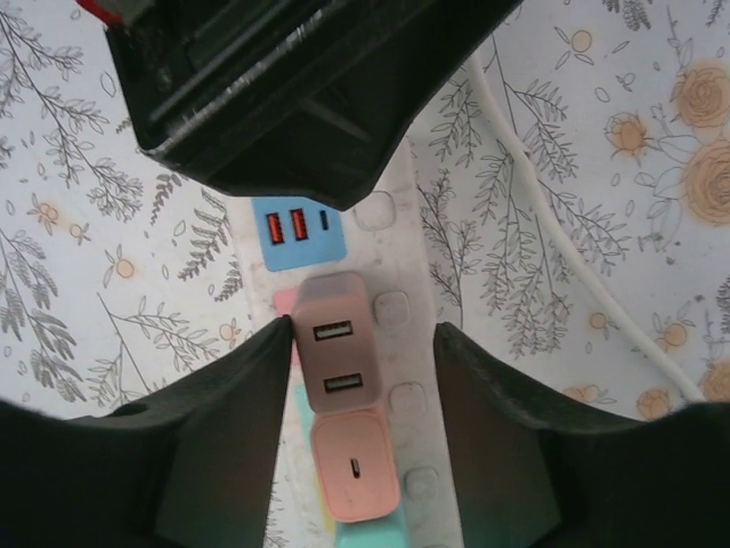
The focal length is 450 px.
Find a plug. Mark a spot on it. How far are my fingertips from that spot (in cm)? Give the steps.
Where the fingertips would meet: pixel (362, 330), depth ≈ 14.9 cm
Plug: pixel (350, 442), depth ≈ 15.3 cm
Forward = object depth - fingertip depth = 15.3 - 14.9 = 0.4 cm
Right of the fingertips ≈ -0.4 cm
Down from the fingertips ≈ 3.9 cm
Total distance = sqrt(forward^2 + right^2 + down^2) = sqrt(0.4^2 + (-0.4)^2 + 3.9^2) = 3.9 cm
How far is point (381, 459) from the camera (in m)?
0.154
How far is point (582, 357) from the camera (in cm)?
22.8
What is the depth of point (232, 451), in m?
0.086
